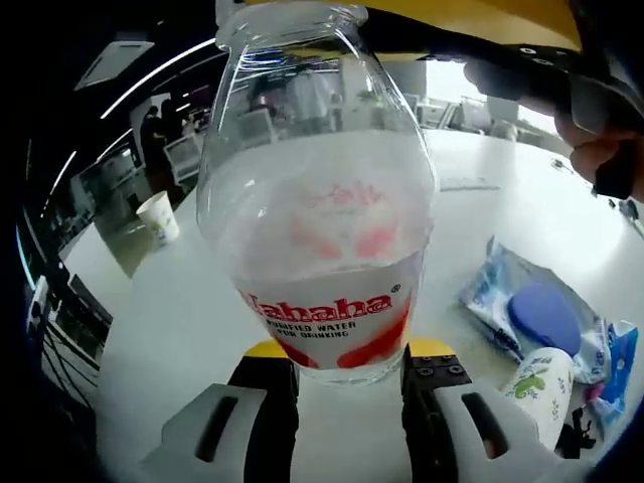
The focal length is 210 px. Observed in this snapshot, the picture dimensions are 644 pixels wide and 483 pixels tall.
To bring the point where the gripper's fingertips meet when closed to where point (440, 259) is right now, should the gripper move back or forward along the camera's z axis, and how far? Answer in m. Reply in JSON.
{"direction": "forward", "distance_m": 0.098}

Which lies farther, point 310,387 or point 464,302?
point 464,302

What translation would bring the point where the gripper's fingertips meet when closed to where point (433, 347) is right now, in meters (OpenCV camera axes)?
(0.045, -0.004, -0.038)

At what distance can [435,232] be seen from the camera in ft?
0.844

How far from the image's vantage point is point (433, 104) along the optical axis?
8.453 ft

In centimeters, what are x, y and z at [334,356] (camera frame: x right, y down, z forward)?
(-0.3, 3.7, 6.7)

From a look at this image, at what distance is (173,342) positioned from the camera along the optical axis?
15.8cm

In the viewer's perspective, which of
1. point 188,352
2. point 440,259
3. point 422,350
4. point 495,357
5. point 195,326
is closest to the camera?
point 422,350

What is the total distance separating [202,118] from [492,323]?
367.8 centimetres

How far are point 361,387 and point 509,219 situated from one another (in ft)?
1.084

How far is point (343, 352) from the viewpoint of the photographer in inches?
2.55

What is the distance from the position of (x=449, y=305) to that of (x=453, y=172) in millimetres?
355

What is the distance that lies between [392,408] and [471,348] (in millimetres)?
82

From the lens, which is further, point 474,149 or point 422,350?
point 474,149

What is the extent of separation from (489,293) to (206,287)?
0.307m

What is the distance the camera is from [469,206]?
30.2 centimetres

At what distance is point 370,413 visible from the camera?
0.381 feet

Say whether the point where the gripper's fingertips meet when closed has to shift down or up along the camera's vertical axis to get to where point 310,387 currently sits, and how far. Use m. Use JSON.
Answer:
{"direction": "down", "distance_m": 0.054}

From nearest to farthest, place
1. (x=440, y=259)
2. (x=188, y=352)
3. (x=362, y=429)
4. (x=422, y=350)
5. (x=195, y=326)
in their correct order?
(x=422, y=350)
(x=362, y=429)
(x=188, y=352)
(x=195, y=326)
(x=440, y=259)

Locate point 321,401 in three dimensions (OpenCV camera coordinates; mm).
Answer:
(-15, 112, 125)

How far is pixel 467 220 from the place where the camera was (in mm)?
274

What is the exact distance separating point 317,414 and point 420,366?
0.317 feet

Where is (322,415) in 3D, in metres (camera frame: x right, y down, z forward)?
(-0.014, 0.119, 0.117)

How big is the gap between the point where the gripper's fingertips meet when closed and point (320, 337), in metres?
0.070

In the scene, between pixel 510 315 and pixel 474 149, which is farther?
pixel 474 149

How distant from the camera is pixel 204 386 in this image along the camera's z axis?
128mm

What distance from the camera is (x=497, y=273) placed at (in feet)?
0.583
